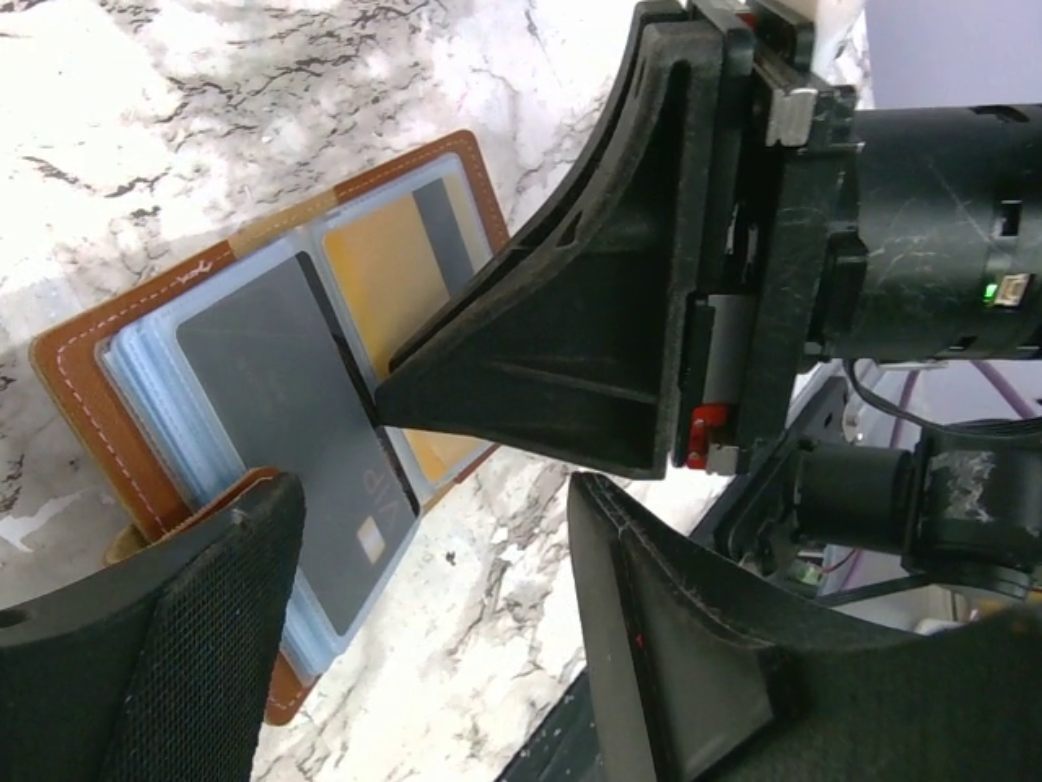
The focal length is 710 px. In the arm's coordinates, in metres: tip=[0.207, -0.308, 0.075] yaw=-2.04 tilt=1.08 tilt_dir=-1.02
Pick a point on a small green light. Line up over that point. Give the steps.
Small green light: pixel (990, 294)
Where the gripper would land: (317, 470)
Offset right in the picture ≈ 0.076 m
Offset up in the picture ≈ 0.041 m
Picture right, in the arm's axes = (cos(yaw), sin(yaw)) = (cos(-2.04), sin(-2.04)) = (-0.452, -0.892)
Picture up, in the arm's axes = (-sin(yaw), cos(yaw)) = (0.892, -0.452)
Move = offset right × picture right + offset up × picture up = 0.076 × (-0.452, -0.892) + 0.041 × (0.892, -0.452) = (0.002, -0.086) m
New position = tip + move = (0.207, -0.308) + (0.002, -0.086) = (0.209, -0.394) m
Distance to move = √(0.002² + (-0.086)²) = 0.086 m
Already lined up (within 0.02 m)? 0.086 ≥ 0.02, so no
